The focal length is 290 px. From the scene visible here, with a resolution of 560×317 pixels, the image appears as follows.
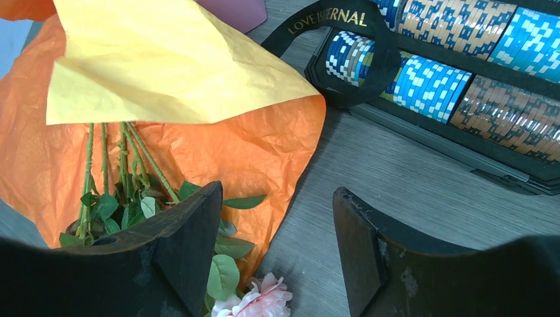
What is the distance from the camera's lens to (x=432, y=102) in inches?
8.00

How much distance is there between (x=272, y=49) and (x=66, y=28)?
18.2cm

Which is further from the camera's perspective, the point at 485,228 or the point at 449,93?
the point at 485,228

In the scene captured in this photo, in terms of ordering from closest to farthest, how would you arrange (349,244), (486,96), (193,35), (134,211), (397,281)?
(397,281), (349,244), (486,96), (193,35), (134,211)

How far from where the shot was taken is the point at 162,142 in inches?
13.99

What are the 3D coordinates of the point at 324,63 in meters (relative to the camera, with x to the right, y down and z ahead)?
(0.037, -0.083, 0.246)

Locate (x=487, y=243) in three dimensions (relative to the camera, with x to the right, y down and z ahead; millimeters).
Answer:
(170, 70, 234)

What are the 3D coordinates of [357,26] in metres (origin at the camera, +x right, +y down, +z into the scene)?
(0.063, -0.110, 0.234)

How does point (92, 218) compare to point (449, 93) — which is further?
point (92, 218)

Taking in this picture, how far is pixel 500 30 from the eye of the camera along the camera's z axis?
0.190 m

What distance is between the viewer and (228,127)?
32.3 cm

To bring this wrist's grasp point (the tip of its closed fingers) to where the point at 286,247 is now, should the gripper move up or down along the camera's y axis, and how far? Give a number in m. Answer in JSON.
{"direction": "down", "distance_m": 0.073}

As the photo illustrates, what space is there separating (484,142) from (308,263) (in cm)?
18.4

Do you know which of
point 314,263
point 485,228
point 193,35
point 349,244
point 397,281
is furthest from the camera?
point 314,263

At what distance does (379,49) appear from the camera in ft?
0.688

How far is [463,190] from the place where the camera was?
0.245 meters

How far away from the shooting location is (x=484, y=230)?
0.236 metres

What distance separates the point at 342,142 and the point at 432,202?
98 millimetres

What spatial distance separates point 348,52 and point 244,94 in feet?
0.306

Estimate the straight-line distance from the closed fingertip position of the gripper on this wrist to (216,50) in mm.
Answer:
116

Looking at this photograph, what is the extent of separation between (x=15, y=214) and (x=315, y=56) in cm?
52.5

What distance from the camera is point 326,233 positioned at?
28.0cm

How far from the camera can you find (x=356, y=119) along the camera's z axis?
0.931ft

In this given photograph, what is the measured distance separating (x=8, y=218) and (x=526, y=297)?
2.079ft

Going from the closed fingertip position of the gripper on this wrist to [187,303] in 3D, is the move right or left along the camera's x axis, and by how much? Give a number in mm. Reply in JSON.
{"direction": "left", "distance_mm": 29}

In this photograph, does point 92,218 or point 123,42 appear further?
point 92,218

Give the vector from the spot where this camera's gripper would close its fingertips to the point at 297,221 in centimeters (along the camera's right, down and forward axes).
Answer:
(1.9, 4.7, 14.2)
